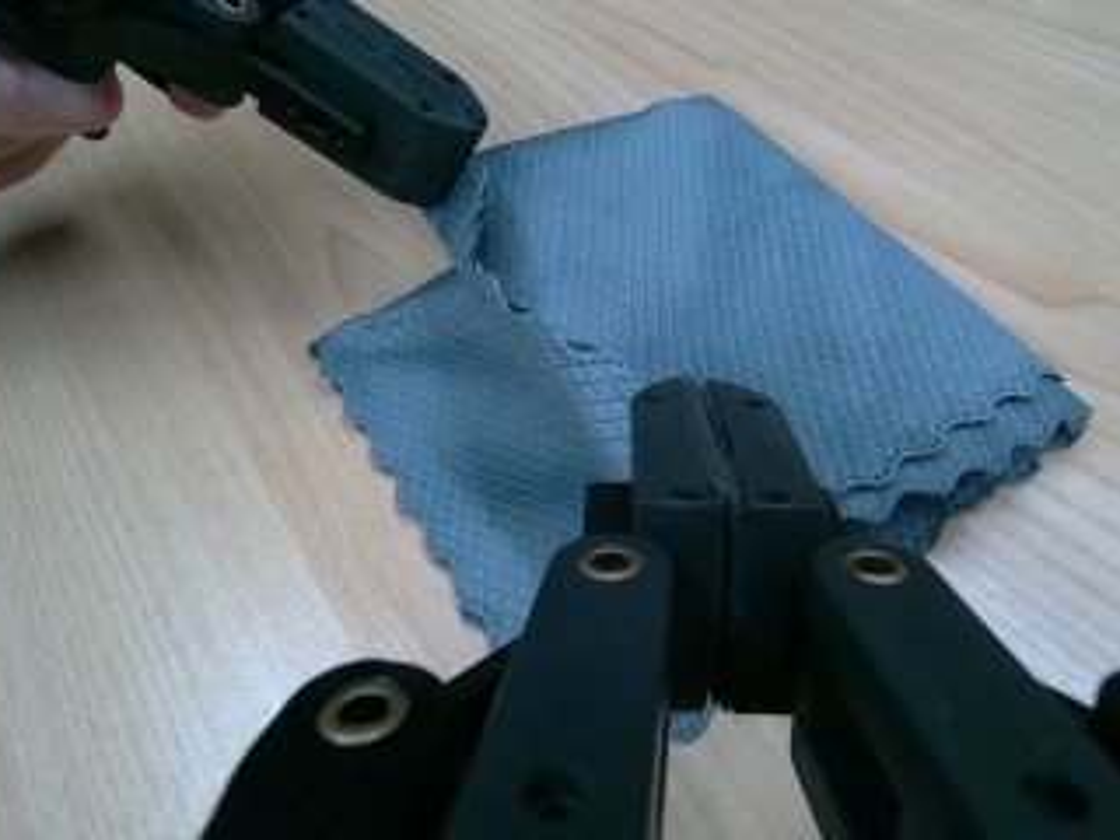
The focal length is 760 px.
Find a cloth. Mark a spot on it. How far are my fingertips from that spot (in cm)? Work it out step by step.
Where the fingertips would meet: pixel (695, 464), depth ≈ 11.2 cm
Cloth: pixel (666, 257), depth ≈ 17.2 cm
Ahead = object depth - fingertip depth = 17.2 - 11.2 = 6.0 cm
Right of the fingertips ≈ -0.2 cm
Down from the fingertips ≈ -4.3 cm
Total distance = √(ahead² + right² + down²) = √(6.0² + (-0.2)² + (-4.3)²) = 7.4 cm
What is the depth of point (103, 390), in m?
0.188
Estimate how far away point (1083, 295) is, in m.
0.175
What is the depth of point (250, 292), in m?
0.203
